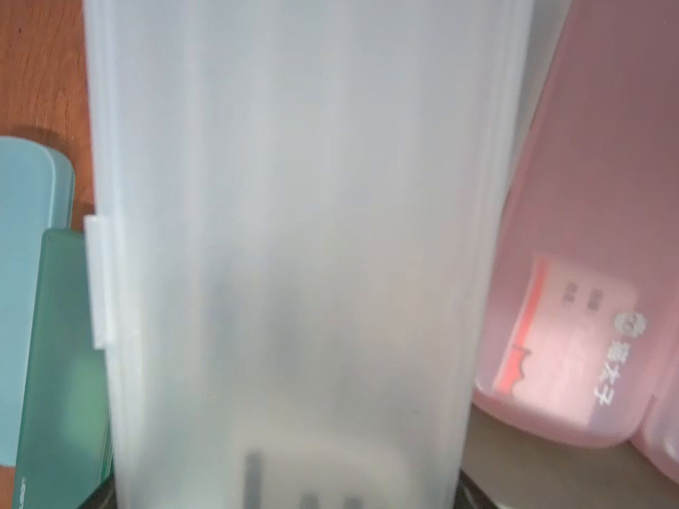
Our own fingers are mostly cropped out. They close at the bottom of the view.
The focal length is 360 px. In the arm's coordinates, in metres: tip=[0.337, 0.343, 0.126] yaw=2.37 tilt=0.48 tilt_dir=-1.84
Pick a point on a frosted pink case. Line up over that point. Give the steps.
Frosted pink case: pixel (654, 218)
Going straight down, the gripper lands at: (337, 379)
Gap right in the image: about 0.128 m
Gap up in the image: about 0.073 m
Image right, in the arm's axes = (cos(yaw), sin(yaw)) = (cos(2.37), sin(2.37)) = (-0.717, 0.697)
Image up, in the arm's axes = (-sin(yaw), cos(yaw)) = (-0.697, -0.717)
Move = gap right * image right + gap up * image up = 0.128 * (-0.717, 0.697) + 0.073 * (-0.697, -0.717) = (-0.143, 0.037) m
Target = tip + move = (0.337, 0.343) + (-0.143, 0.037) = (0.194, 0.380) m
Length of the move = sqrt((-0.143)^2 + 0.037^2) = 0.148 m
Lined up before moving (within 0.02 m)? 0.148 >= 0.02, so no
